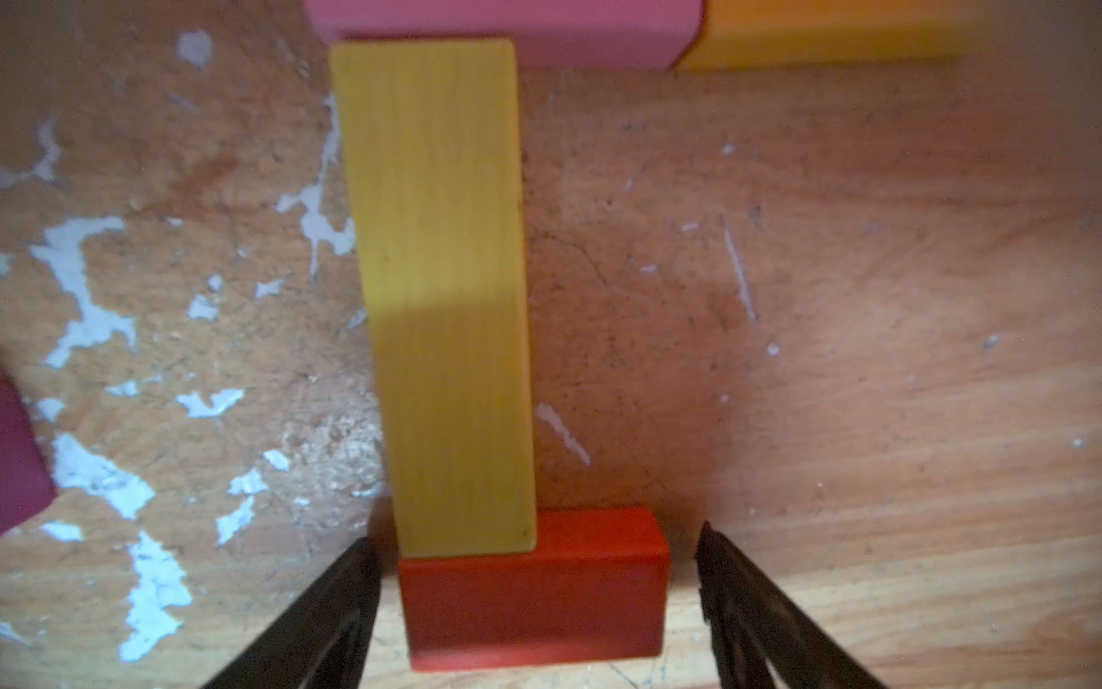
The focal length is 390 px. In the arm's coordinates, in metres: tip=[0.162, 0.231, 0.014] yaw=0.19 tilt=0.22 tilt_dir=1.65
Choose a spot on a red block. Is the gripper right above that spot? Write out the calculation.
Red block: at (530, 591)
Where the gripper would land: (543, 559)
Error right in the picture ≈ -0.004 m
Error up in the picture ≈ 0.001 m
Picture right, in the arm's axes = (cos(yaw), sin(yaw)) = (cos(0.19), sin(0.19)) = (0.982, 0.189)
Picture up, in the arm's axes = (-sin(yaw), cos(yaw)) = (-0.189, 0.982)
Move = error right × picture right + error up × picture up = -0.004 × (0.982, 0.189) + 0.001 × (-0.189, 0.982) = (-0.004, 0.000) m
Target = tip + move = (0.162, 0.231) + (-0.004, 0.000) = (0.158, 0.231) m
Length of the move = √((-0.004)² + 0.000²) = 0.004 m
Lined up (within 0.02 m)? 0.004 < 0.02, so yes
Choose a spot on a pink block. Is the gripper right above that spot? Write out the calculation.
Pink block: at (507, 23)
Where the gripper would land: (543, 559)
Error right in the picture ≈ -0.007 m
Error up in the picture ≈ 0.102 m
Picture right, in the arm's axes = (cos(yaw), sin(yaw)) = (cos(0.19), sin(0.19)) = (0.982, 0.189)
Picture up, in the arm's axes = (-sin(yaw), cos(yaw)) = (-0.189, 0.982)
Move = error right × picture right + error up × picture up = -0.007 × (0.982, 0.189) + 0.102 × (-0.189, 0.982) = (-0.026, 0.099) m
Target = tip + move = (0.162, 0.231) + (-0.026, 0.099) = (0.136, 0.330) m
Length of the move = √((-0.026)² + 0.099²) = 0.102 m
Lined up (within 0.02 m)? 0.102 ≥ 0.02, so no
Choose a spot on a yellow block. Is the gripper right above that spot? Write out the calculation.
Yellow block: at (441, 298)
Where the gripper would land: (543, 559)
Error right in the picture ≈ -0.020 m
Error up in the picture ≈ 0.061 m
Picture right, in the arm's axes = (cos(yaw), sin(yaw)) = (cos(0.19), sin(0.19)) = (0.982, 0.189)
Picture up, in the arm's axes = (-sin(yaw), cos(yaw)) = (-0.189, 0.982)
Move = error right × picture right + error up × picture up = -0.020 × (0.982, 0.189) + 0.061 × (-0.189, 0.982) = (-0.031, 0.056) m
Target = tip + move = (0.162, 0.231) + (-0.031, 0.056) = (0.131, 0.287) m
Length of the move = √((-0.031)² + 0.056²) = 0.064 m
Lined up (within 0.02 m)? 0.064 ≥ 0.02, so no
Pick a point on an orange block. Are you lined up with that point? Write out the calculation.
Orange block: at (822, 29)
Where the gripper would land: (543, 559)
Error right in the picture ≈ 0.044 m
Error up in the picture ≈ 0.103 m
Picture right, in the arm's axes = (cos(yaw), sin(yaw)) = (cos(0.19), sin(0.19)) = (0.982, 0.189)
Picture up, in the arm's axes = (-sin(yaw), cos(yaw)) = (-0.189, 0.982)
Move = error right × picture right + error up × picture up = 0.044 × (0.982, 0.189) + 0.103 × (-0.189, 0.982) = (0.024, 0.109) m
Target = tip + move = (0.162, 0.231) + (0.024, 0.109) = (0.186, 0.340) m
Length of the move = √(0.024² + 0.109²) = 0.112 m
Lined up (within 0.02 m)? 0.112 ≥ 0.02, so no
